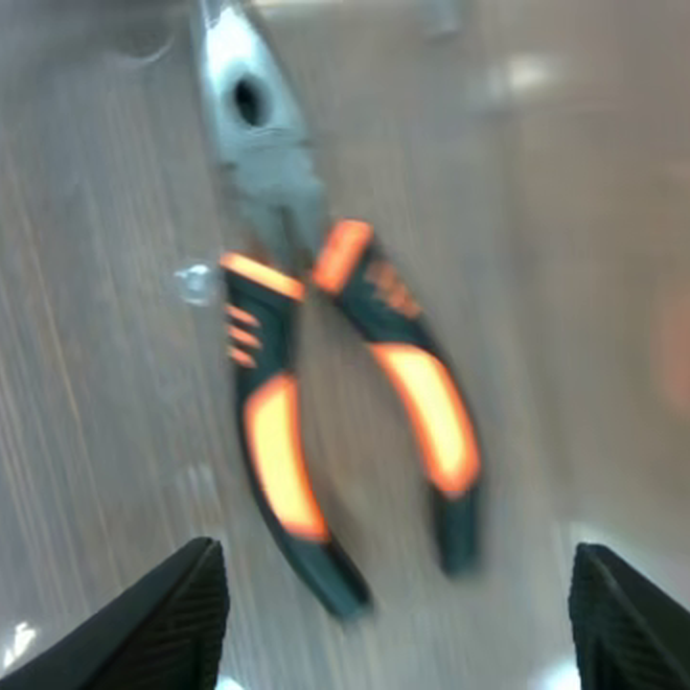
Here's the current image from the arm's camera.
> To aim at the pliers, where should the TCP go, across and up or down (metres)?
left: 0.034, then up: 0.060
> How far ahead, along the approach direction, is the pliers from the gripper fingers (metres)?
0.082
